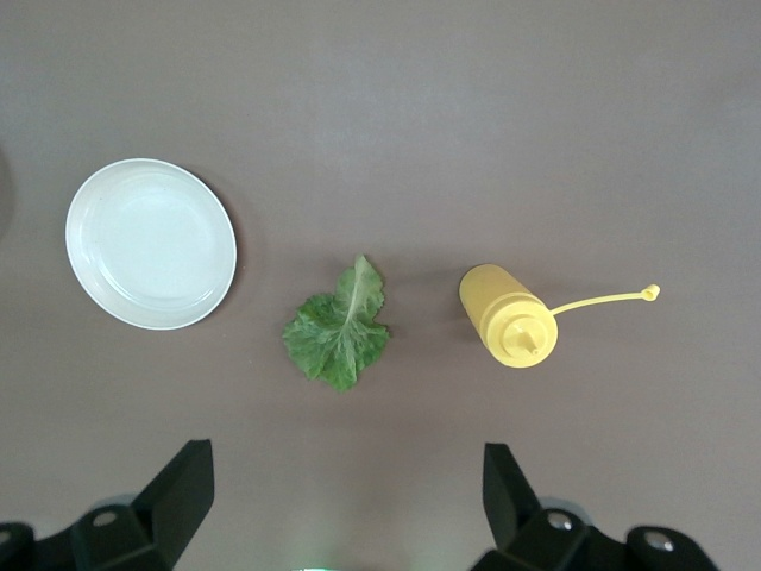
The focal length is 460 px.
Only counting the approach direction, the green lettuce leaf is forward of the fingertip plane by 0.39 m.
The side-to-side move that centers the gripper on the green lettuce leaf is 0.04 m left.
